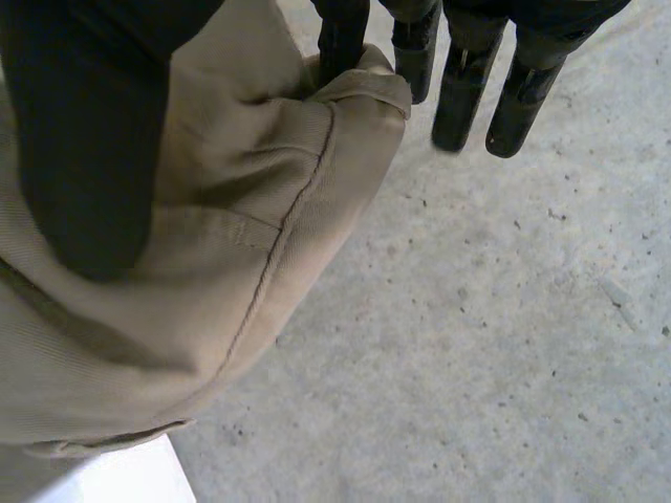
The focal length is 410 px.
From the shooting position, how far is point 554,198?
1.814 feet

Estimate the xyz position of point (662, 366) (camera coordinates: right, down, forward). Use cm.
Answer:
(40.5, 14.5, 50.2)

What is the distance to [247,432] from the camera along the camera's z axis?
0.500 meters

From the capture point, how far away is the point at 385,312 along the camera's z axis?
0.526 m

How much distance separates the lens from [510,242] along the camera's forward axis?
1.777 ft

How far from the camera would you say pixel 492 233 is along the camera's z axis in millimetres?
545

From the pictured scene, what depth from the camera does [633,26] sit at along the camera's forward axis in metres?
0.611

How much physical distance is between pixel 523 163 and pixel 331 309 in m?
0.330

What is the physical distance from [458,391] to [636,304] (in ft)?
0.836

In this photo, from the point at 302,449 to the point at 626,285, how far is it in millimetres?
457

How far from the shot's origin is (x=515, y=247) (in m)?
0.540

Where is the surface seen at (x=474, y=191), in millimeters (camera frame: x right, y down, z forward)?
(193, -77, 558)

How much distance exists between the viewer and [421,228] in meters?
0.549

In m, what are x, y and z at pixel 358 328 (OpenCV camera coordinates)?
(0.033, 0.102, 0.523)

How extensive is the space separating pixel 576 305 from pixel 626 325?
2.55 inches

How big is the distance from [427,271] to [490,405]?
0.178m

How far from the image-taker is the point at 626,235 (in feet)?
1.768

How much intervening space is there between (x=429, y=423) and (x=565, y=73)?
52.5 cm
